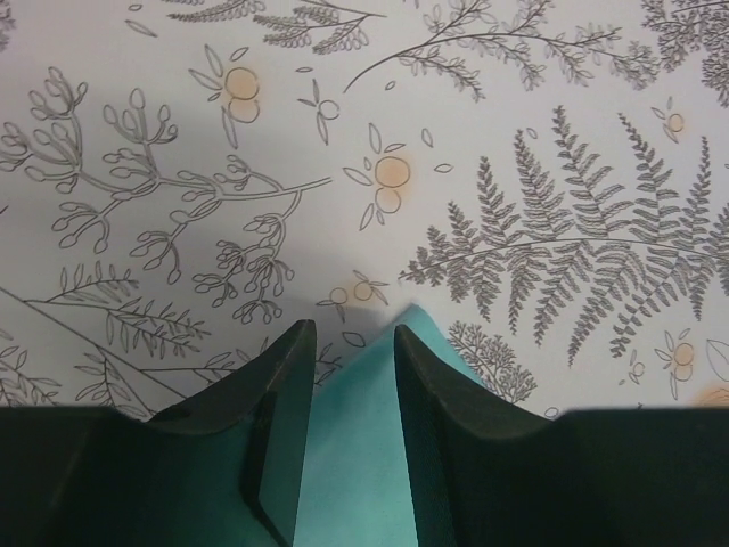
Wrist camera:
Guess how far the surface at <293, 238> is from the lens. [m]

Approximately 0.153 m.

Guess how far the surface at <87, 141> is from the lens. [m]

Approximately 0.136 m.

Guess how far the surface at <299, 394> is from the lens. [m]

Approximately 0.108 m.

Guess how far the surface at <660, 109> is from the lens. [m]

Approximately 0.180 m.

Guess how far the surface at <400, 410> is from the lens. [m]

Approximately 0.107 m.

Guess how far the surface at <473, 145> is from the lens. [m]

Approximately 0.164 m.

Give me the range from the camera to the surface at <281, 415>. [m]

Approximately 0.085 m.

